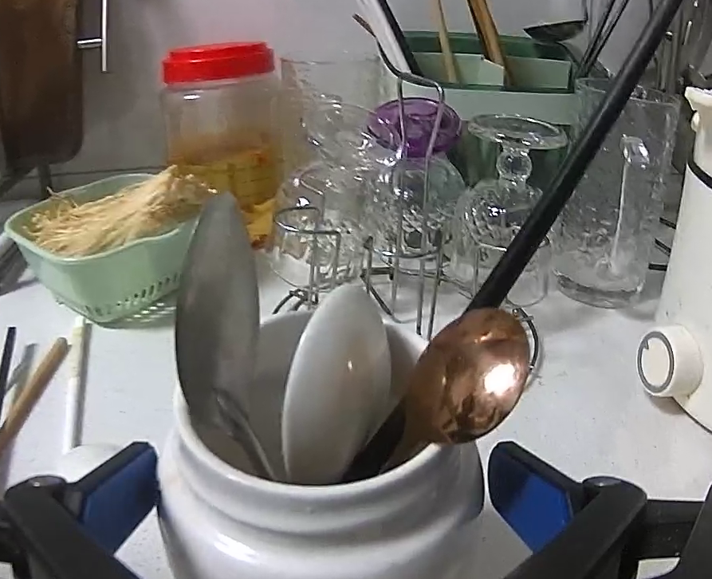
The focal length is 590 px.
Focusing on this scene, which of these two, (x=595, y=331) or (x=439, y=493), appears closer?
(x=439, y=493)

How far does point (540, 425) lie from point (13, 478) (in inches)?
11.22

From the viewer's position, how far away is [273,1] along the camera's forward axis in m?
0.482

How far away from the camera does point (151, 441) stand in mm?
291

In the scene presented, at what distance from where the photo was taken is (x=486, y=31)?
430mm

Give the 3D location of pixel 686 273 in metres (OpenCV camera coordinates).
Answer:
(0.192, -0.011, 0.305)

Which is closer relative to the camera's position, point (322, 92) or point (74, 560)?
point (74, 560)

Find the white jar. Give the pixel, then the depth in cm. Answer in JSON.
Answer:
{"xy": [316, 517], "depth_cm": 9.7}

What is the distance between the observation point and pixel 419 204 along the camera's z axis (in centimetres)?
36.1

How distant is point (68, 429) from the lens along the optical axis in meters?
0.287

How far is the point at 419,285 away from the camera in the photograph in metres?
0.396

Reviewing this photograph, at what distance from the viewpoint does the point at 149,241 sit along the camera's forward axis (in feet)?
1.161

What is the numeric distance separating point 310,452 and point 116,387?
0.251 metres

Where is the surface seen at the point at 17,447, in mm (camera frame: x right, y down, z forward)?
(-183, 85, 273)

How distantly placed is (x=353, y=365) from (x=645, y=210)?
0.317 metres

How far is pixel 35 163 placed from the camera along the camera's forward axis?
44.3 centimetres

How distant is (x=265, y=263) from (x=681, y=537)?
0.417 meters

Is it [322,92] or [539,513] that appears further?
[322,92]
